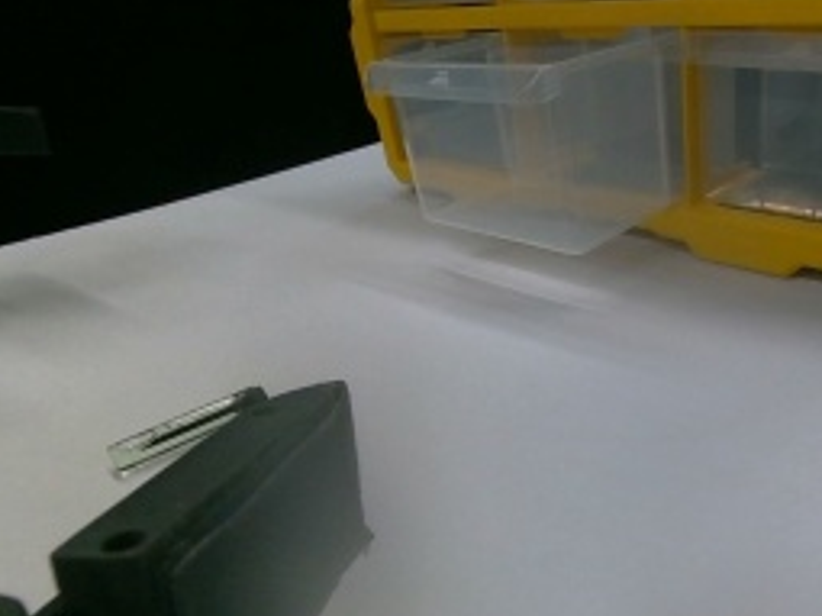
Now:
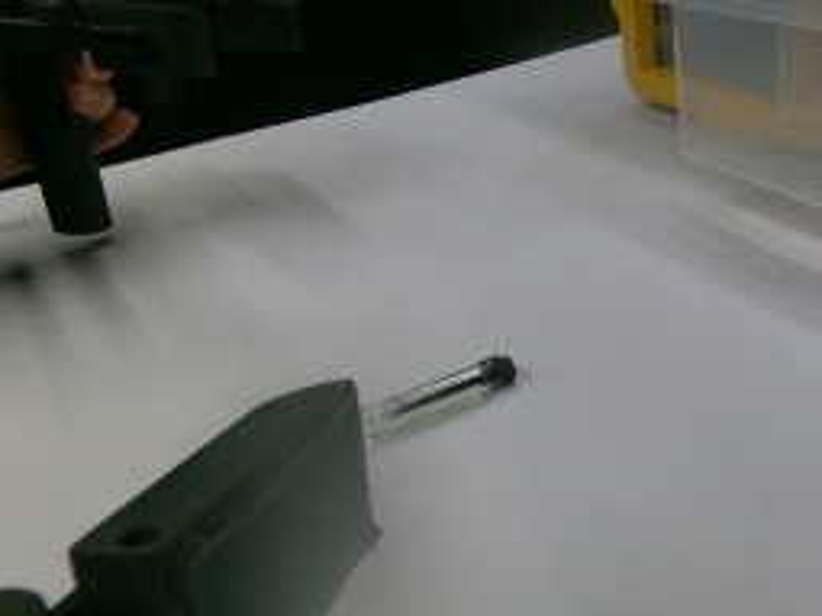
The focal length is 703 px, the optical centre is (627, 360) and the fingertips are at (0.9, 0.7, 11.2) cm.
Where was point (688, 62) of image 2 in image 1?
[425, 146]
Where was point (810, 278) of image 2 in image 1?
[532, 303]
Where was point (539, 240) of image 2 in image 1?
[300, 303]
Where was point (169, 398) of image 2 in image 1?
out of view
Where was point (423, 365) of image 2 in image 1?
[180, 409]
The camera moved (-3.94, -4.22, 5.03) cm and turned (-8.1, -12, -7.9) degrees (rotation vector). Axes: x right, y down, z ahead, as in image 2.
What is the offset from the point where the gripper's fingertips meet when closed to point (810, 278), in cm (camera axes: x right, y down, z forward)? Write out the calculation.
In image 1: (532, 303)
Lens distortion: small
Without the rotation = (532, 303) rotated by (8.1, 12, 7.9) degrees = (695, 199)
Parallax in x = 695 − 810 = -115 px
Pixels from centre = 695 − 627 = 68 px
Depth = (focal length × move right − pixels from centre × move ahead) / parallax = (703 × (-3.94) − 68 × 5.03) / (-115) = (-2769.82 − 342.04) / (-115) = -3111.86 / (-115) = 27.1 cm
Right of the camera = (x − centre x) × depth / focal length = (810 − 627) × 27.1 / 703 = 7.1 cm
Down from the camera = (y − centre y) × depth / focal length = (278 − 360) × 27.1 / 703 = -3.2 cm
Offset = (right, down, depth) − fingertips = (7.1, -3.2, 27.1) − (0.9, 0.7, 11.2) = (6.2, -3.9, 15.9) cm
Would the fingertips close on that exact spot? no
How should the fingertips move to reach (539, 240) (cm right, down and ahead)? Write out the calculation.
In image 1: (300, 303)
Lens distortion: small
Without the rotation = (300, 303) rotated by (8.1, 12, 7.9) degrees = (476, 176)
Parallax in y = 176 − 240 = -64 px
Pixels from centre = 176 − 360 = -184 px
Depth = (focal length × move down − pixels from centre × move ahead) / parallax = (703 × (-4.22) − (-184) × 5.03) / (-64) = (-2966.66 − (-925.52)) / (-64) = -2041.14 / (-64) = 31.9 cm
Right of the camera = (x − centre x) × depth / focal length = (539 − 627) × 31.9 / 703 = -4.0 cm
Down from the camera = (y − centre y) × depth / focal length = (240 − 360) × 31.9 / 703 = -5.4 cm
Offset = (right, down, depth) − fingertips = (-4.0, -5.4, 31.9) − (0.9, 0.7, 11.2) = (-4.9, -6.1, 20.7) cm
Would the fingertips close on that exact spot? no
